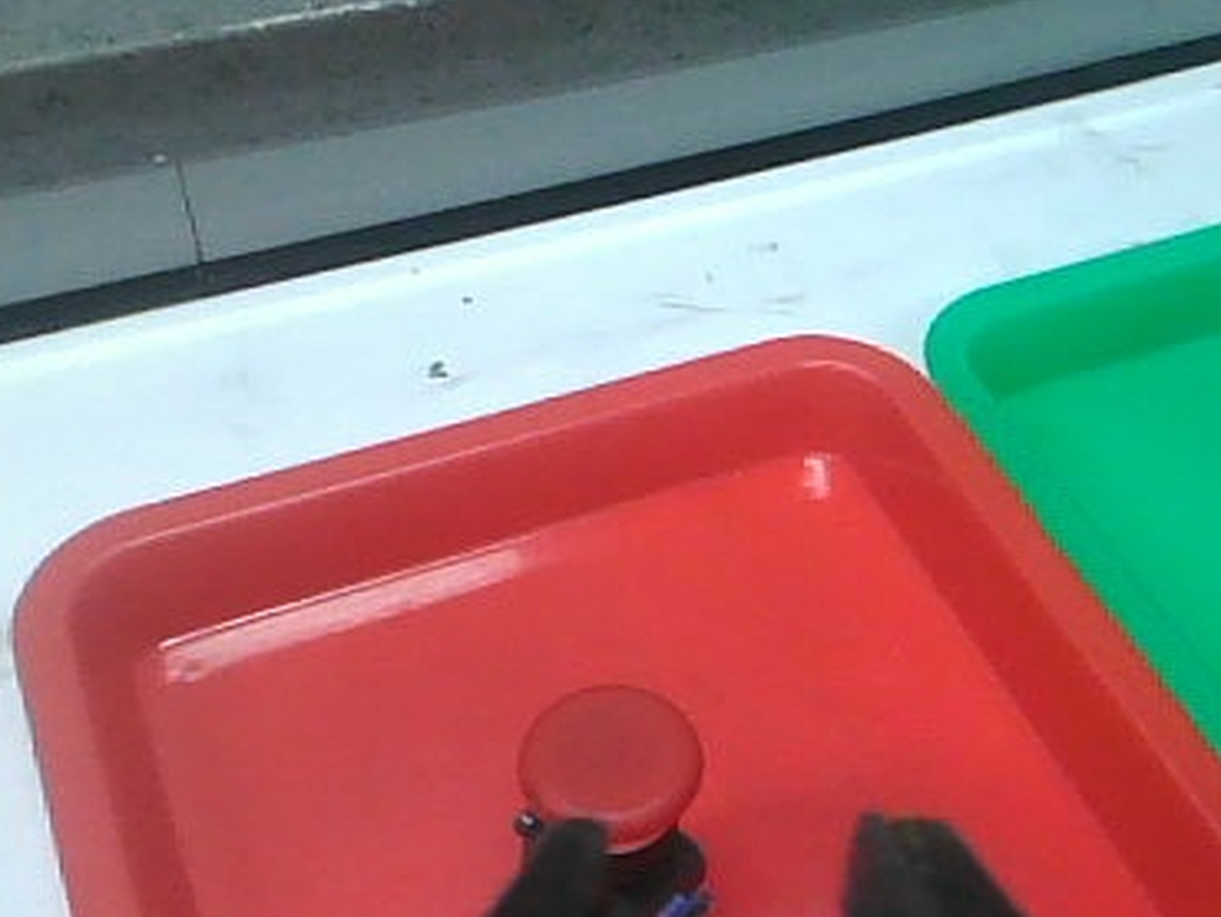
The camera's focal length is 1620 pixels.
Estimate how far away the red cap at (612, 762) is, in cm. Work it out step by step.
Physical size ≈ 3.7 cm
Edge pixels: (533, 722), (686, 799)
Size in the image = √((686 - 533)² + (799 - 722)²) = 171 px
Depth = focal length × physical size / size in the image = 1620 × 3.7 / 171 = 35.1 cm
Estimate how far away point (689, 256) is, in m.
0.57
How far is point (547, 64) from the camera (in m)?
0.53
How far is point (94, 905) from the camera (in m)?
0.36
